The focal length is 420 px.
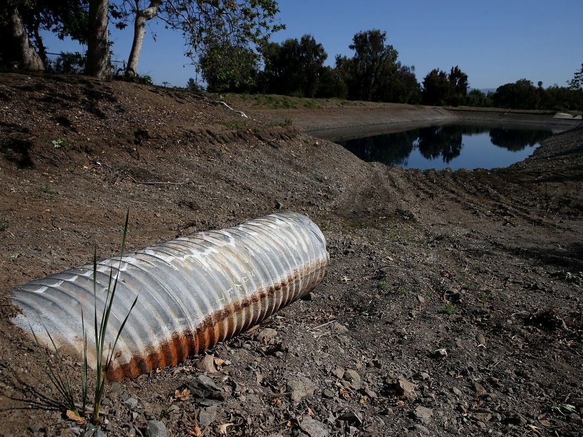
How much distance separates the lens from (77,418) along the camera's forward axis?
252 centimetres

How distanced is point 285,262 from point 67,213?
4.23 metres

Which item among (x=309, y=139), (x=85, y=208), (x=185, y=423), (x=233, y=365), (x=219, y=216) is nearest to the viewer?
(x=185, y=423)

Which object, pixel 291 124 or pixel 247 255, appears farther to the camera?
pixel 291 124

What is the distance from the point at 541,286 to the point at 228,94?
90.5ft

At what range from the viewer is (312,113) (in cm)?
3587

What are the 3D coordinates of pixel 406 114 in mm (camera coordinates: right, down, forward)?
(14130, -12798, 52019)

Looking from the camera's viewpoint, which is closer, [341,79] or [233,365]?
[233,365]

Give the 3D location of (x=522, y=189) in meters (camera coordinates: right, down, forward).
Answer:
(7.84, -1.00, 14.37)

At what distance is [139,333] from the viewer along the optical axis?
3215 mm

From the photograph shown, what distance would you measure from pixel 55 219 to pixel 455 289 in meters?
6.19

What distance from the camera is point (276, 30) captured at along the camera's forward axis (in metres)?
13.0

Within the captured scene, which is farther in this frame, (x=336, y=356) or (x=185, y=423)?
(x=336, y=356)

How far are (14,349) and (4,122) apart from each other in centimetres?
774

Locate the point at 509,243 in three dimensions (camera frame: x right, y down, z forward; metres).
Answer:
(4.53, 0.52, 8.80)

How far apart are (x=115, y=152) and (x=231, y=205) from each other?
2.92 metres

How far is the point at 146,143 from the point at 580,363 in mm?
9697

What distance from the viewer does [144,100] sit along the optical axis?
41.2 ft

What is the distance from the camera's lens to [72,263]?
206 inches

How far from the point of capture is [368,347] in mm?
4640

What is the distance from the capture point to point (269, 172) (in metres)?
12.5

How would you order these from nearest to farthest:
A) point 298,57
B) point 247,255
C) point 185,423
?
point 185,423
point 247,255
point 298,57

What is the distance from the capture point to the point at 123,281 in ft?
11.2
